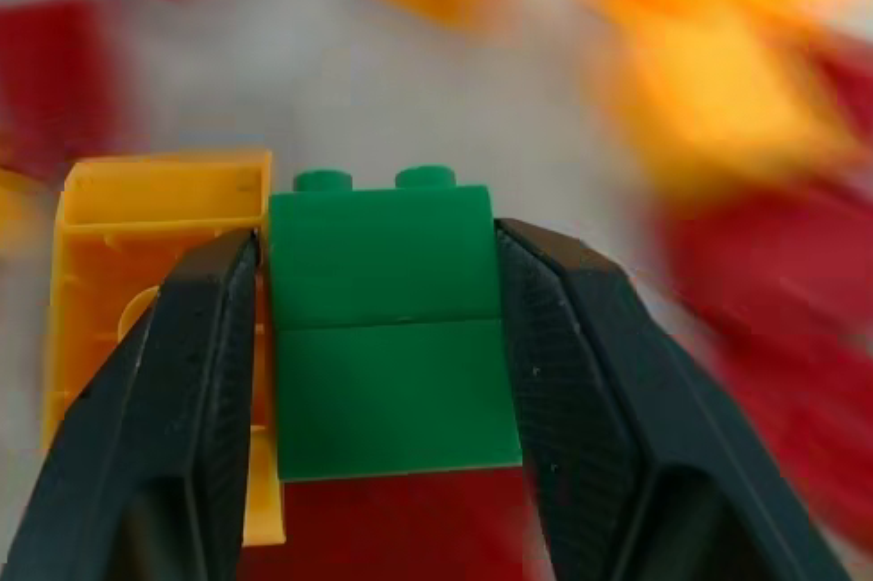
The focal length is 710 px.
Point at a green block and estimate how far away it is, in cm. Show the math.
Pixel: (383, 397)
Opposite edges: (390, 326), (400, 472)
Size in pixels = √((400 - 390)² + (472 - 326)²) = 146 px
Actual size ≈ 1.9 cm
Depth = focal length · actual size / size in pixels = 710 · 1.9 / 146 = 9.2 cm
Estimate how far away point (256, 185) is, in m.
0.117
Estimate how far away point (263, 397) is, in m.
0.099
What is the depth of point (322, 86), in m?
0.179
